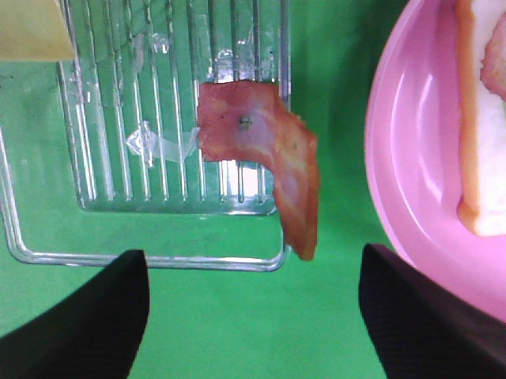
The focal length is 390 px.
How far would the fingers have to move in a straight line to touch the plate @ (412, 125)?
=> 11.7 cm
My fingers need to get to the bread @ (482, 148). Left or right, up or down, forward or back, by how much each?
=> right by 10.4 cm, up by 2.1 cm, forward by 6.4 cm
